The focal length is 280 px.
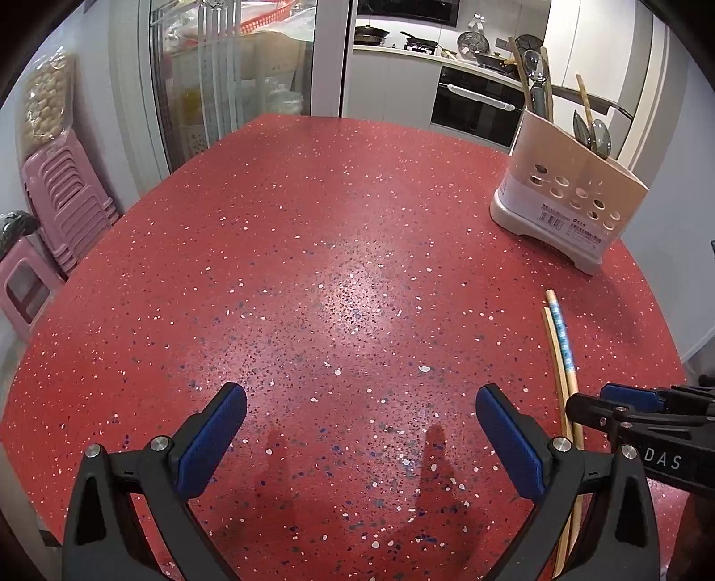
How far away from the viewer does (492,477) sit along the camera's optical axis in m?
0.119

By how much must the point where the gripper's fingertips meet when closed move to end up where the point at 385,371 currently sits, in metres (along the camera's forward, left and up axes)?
(0.026, -0.014, -0.003)

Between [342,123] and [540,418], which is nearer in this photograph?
[540,418]

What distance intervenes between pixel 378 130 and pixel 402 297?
1.346 feet

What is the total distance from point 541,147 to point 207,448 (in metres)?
0.316

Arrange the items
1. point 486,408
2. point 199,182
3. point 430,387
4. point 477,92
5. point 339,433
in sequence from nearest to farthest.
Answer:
point 486,408 → point 339,433 → point 430,387 → point 199,182 → point 477,92

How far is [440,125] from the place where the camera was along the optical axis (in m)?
1.580

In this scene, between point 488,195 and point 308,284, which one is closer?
point 308,284

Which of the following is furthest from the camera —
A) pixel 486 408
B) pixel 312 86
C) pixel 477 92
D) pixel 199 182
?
pixel 477 92

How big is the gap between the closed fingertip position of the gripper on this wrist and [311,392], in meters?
0.033

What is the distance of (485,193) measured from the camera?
1.045 ft

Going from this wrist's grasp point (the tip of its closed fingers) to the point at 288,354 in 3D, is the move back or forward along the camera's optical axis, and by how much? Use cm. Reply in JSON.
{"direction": "forward", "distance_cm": 2.7}

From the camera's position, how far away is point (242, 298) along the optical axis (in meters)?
0.179

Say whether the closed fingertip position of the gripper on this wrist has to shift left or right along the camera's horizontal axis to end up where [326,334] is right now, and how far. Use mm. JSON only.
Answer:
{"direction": "left", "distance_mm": 21}

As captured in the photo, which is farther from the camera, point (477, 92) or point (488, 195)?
point (477, 92)

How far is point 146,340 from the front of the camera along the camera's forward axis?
14.9 cm

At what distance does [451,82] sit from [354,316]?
1.952 metres

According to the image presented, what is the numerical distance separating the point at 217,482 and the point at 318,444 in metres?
0.059

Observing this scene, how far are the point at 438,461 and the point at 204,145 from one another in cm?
93.6

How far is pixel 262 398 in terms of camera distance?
13.9 cm

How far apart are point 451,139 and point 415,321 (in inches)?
19.12

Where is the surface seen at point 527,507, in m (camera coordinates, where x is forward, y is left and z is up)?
(0.105, -0.096, -0.116)

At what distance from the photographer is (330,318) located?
6.91 inches

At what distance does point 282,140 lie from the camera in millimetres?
382

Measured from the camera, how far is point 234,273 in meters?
0.192

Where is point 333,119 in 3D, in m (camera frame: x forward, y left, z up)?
(0.482, 0.058, 0.388)

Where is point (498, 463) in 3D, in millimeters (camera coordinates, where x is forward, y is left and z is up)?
(124, -78, -90)
